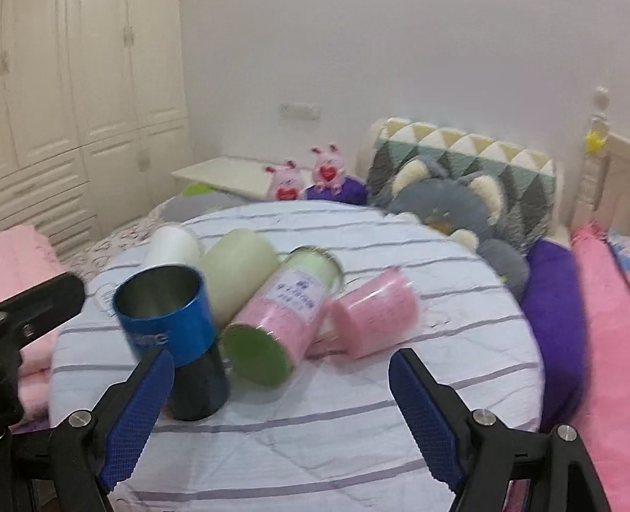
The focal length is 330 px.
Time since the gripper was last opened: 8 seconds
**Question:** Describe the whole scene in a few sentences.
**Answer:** A group of cylindrical containers in blue and black, white, cream and pink sits on a striped white cloth in front of a gripper, some upright or leaning and some on their sides. Behind them are pink pig-like toys, a large grey plush toy and a headboard with a triangle pattern. Cream cabinets stand on the left, and pink bedding is visible at both sides.

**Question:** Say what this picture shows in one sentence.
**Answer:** A gripper with two dark blue-padded fingers is held over a round surface covered in white striped cloth, with several cups or cans on it, in a bedroom.

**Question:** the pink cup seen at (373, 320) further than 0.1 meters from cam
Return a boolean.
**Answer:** true

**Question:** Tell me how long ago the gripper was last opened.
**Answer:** The gripper was last opened 8 seconds ago.

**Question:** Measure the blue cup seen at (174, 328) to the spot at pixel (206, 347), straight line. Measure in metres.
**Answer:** 0.034

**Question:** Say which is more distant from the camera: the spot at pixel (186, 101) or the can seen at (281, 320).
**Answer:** spot at pixel (186, 101)

